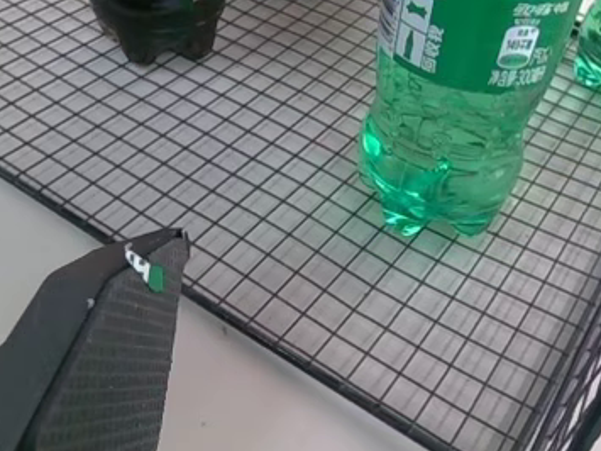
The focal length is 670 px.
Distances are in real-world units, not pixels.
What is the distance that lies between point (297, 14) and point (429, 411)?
23.6cm

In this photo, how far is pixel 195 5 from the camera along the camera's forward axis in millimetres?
308

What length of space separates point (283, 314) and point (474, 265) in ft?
0.258

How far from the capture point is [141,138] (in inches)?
11.58

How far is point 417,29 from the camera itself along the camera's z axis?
20.2 cm

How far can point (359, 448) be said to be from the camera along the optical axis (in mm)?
208

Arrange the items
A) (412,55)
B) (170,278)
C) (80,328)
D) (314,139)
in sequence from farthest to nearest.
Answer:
(314,139) → (412,55) → (170,278) → (80,328)

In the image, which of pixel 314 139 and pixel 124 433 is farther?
pixel 314 139

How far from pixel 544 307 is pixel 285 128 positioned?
0.451ft

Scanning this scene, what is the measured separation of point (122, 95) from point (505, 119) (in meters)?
0.177

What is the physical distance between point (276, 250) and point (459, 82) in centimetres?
9.5

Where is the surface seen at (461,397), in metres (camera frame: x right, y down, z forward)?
(0.054, 0.057, 0.221)

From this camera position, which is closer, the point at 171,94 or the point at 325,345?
the point at 325,345

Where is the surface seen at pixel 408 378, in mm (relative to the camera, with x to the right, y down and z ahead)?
(37, 52, 224)

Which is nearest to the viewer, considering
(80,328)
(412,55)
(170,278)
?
(80,328)

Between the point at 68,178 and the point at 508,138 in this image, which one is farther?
the point at 68,178

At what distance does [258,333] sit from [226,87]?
138mm

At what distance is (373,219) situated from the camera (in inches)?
10.70

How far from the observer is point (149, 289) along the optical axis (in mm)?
87

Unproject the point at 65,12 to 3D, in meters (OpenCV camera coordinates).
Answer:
(-0.121, -0.110, 0.354)

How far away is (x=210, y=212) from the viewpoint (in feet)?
0.880

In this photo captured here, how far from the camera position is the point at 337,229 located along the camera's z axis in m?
0.267

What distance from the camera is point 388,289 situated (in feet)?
0.817
